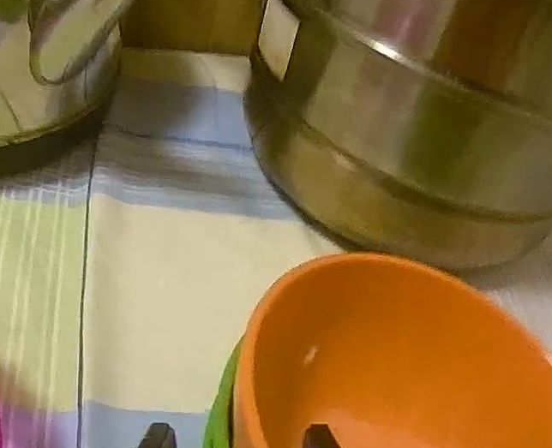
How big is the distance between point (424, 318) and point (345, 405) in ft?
0.148

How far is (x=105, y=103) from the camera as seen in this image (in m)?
0.435

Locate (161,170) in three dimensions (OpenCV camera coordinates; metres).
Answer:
(-0.077, -0.037, 0.429)

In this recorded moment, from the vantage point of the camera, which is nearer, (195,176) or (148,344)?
(148,344)

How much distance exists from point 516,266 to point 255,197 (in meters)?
0.201

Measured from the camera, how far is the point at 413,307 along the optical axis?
0.779 feet

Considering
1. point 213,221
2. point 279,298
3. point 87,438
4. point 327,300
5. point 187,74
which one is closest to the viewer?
point 279,298

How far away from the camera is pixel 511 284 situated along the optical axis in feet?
1.439

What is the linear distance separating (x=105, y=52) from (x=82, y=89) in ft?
0.113

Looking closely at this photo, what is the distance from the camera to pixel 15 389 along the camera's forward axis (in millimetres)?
290

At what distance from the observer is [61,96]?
1.224ft

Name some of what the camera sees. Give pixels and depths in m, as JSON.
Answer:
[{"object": "orange bowl", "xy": [398, 375], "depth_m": 0.241}, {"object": "tiered steel steamer pot", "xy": [475, 32], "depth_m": 0.303}]

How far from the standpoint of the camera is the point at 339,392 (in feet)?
0.772

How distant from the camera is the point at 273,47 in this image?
382 mm

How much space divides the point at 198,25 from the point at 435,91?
27.4 centimetres

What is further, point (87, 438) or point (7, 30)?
point (7, 30)

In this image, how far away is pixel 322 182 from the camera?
391 mm

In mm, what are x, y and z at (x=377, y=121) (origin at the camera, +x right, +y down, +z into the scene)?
(56, -57, 349)
